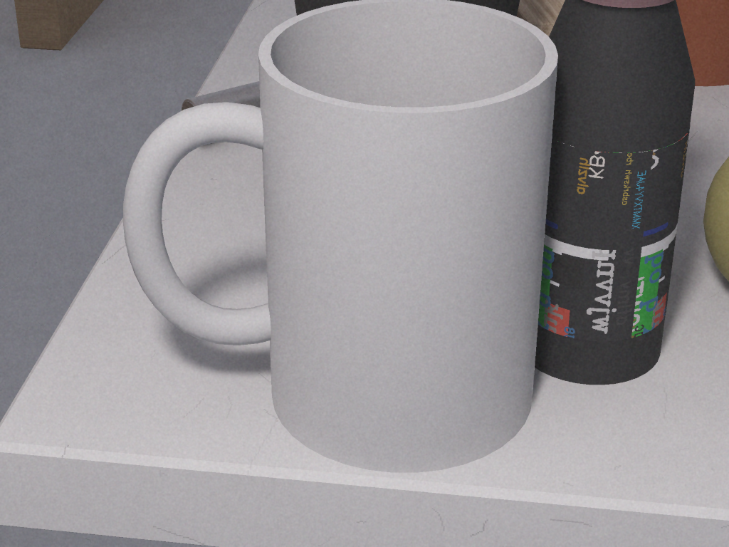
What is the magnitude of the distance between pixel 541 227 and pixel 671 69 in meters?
0.053

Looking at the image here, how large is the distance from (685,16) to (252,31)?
191mm

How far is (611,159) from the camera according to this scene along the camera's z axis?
37.4 centimetres

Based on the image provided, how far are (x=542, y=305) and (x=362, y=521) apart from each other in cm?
8.0

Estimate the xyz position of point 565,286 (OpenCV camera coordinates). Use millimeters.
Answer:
(56, 4, 397)

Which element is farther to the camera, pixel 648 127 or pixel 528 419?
pixel 528 419

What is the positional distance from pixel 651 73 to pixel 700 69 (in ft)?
0.762

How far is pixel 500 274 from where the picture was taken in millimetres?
355

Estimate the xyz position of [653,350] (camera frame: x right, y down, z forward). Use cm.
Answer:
(8.3, 2.2, 41.4)

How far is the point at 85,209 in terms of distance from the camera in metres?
2.238

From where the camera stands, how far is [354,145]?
33.1 cm

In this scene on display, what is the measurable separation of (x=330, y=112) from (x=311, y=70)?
5.7 cm

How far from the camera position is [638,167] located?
14.78 inches

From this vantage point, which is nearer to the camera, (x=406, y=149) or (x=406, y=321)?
(x=406, y=149)

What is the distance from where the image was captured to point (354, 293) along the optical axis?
1.153 feet

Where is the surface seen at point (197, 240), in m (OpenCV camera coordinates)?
(-0.056, -0.011, 0.482)

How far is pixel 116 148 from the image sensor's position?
2421 mm

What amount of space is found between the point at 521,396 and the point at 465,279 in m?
0.051

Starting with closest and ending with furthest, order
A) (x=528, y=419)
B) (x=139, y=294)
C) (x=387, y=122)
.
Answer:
1. (x=387, y=122)
2. (x=528, y=419)
3. (x=139, y=294)

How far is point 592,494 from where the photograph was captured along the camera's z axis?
37.0 centimetres

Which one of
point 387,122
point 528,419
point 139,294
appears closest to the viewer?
point 387,122

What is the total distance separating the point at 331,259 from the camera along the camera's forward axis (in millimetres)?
350
